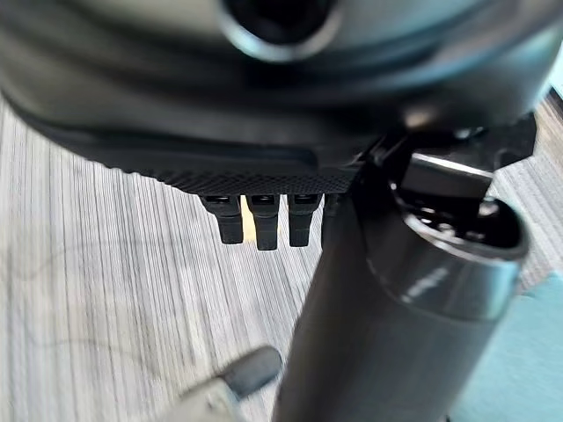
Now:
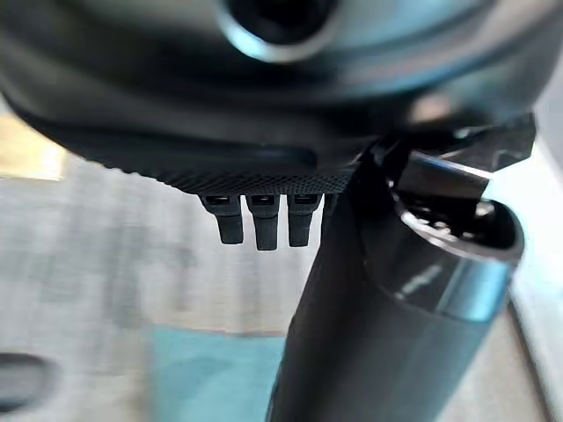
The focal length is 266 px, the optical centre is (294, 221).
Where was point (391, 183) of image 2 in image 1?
on the gripper
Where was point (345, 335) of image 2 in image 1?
on the gripper
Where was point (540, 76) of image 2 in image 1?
on the gripper
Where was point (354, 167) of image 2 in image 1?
on the gripper
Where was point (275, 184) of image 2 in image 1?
on the gripper
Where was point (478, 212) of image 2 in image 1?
on the gripper
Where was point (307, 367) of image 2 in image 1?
on the gripper
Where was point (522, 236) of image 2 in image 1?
on the gripper
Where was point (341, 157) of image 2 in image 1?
on the gripper
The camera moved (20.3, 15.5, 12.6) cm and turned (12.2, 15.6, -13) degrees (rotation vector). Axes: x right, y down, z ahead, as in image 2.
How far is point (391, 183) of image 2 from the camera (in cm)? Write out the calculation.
Match in image 1: it moves with the camera, so can't triangulate
Depth ≈ 6.0 cm
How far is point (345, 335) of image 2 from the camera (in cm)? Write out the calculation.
Match in image 1: it moves with the camera, so can't triangulate
Depth ≈ 6.6 cm
